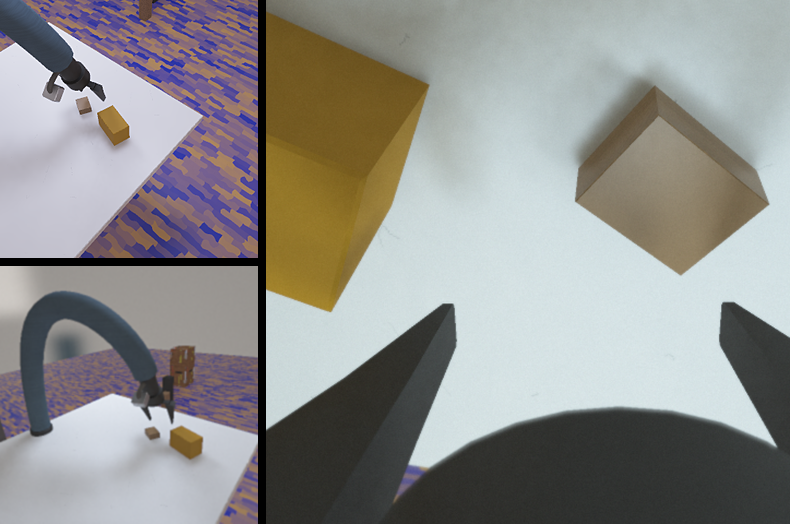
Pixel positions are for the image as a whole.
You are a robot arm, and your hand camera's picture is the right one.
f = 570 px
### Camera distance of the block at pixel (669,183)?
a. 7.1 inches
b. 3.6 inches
a

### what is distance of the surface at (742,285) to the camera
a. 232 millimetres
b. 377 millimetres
a

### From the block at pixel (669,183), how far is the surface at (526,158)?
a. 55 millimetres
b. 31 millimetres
a

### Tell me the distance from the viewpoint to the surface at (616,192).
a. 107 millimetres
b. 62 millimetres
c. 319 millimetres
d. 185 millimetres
d

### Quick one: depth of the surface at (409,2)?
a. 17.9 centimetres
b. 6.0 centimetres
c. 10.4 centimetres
a

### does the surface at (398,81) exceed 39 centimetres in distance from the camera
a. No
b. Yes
a

